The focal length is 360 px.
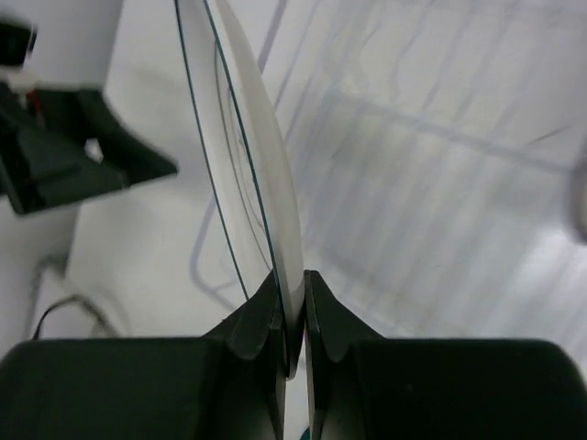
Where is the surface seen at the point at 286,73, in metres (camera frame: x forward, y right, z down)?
(0.411, -0.016, -0.172)

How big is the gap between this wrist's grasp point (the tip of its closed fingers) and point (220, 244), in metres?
0.34

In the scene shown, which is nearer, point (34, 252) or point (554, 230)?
point (554, 230)

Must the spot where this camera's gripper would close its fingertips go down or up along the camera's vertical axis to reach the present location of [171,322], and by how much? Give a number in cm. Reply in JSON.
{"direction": "down", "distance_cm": 12.1}

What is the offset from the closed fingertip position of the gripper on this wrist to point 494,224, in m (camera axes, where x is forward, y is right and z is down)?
(0.148, 0.164, -0.022)

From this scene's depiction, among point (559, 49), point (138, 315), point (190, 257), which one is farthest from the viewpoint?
point (138, 315)

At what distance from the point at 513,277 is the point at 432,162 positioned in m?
0.12

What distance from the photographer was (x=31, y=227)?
0.71 meters

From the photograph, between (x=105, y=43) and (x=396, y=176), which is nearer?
(x=396, y=176)

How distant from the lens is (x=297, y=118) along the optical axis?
404 millimetres

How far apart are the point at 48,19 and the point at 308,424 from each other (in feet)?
2.42

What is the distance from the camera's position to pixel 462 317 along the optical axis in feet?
1.02

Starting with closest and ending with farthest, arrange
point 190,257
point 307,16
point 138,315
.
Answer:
point 307,16, point 190,257, point 138,315

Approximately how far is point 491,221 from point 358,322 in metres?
0.26

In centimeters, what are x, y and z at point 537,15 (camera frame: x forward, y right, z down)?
(27.9, 18.5, -16.4)

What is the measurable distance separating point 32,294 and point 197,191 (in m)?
0.55

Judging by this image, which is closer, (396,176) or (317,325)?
(317,325)

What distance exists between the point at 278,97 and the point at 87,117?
19.9 cm

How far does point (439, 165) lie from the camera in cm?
32.0

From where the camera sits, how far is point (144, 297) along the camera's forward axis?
1.843 ft

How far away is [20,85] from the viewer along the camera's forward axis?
287 mm

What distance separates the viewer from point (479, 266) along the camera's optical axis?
0.30 meters

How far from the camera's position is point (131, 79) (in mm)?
581

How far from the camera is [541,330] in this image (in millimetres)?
279

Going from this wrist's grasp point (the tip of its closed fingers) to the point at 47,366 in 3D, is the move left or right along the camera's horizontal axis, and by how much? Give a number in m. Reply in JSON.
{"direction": "left", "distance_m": 0.020}

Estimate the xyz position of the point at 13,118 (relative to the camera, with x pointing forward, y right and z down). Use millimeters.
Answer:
(249, -200, -74)

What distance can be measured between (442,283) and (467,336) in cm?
4.9
